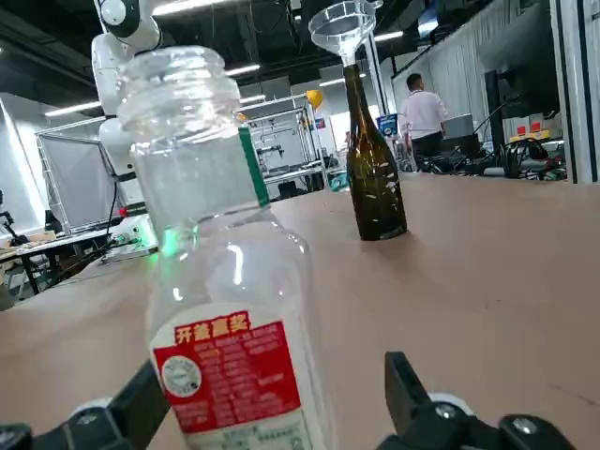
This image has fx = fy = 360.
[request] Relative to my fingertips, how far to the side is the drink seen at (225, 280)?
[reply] left by 0.4in
